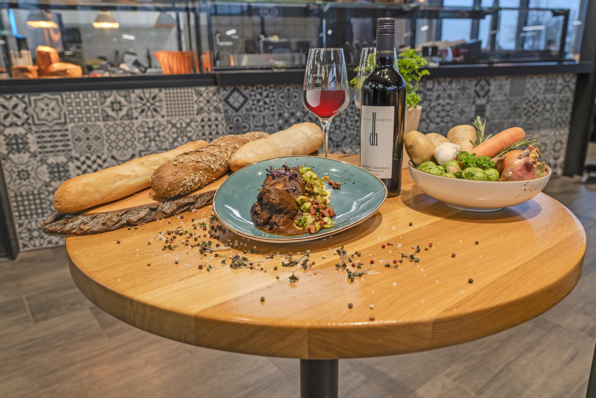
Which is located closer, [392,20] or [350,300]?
[350,300]

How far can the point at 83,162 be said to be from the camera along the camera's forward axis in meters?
2.83

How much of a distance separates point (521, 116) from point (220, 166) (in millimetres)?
3939

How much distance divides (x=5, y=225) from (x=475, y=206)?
2.97 meters

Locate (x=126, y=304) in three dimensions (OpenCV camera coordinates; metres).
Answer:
(-0.28, 0.18, 0.67)

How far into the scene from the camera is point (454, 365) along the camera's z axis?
5.95 ft

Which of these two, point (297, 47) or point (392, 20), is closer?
point (392, 20)

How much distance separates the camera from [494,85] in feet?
13.1

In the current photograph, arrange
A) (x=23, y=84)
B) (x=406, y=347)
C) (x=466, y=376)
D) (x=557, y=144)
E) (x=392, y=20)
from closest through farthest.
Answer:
1. (x=406, y=347)
2. (x=392, y=20)
3. (x=466, y=376)
4. (x=23, y=84)
5. (x=557, y=144)

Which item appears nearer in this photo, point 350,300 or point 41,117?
point 350,300

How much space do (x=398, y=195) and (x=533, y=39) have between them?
390 centimetres

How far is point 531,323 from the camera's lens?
209 cm

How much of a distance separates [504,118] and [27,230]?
4.38m

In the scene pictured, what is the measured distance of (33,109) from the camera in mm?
2643

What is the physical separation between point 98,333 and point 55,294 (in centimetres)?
54

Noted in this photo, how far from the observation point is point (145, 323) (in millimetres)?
658

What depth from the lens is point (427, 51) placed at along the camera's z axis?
3.61 m

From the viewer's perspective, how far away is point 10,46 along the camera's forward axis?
278cm

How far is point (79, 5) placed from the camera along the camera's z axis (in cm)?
307

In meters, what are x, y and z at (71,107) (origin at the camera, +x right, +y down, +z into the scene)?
(-1.52, -0.61, 2.71)

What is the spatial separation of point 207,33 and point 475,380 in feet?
8.99

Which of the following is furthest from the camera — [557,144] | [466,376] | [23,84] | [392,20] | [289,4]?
[557,144]

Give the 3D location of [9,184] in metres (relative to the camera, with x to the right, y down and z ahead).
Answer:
(-1.94, -0.09, 2.72)
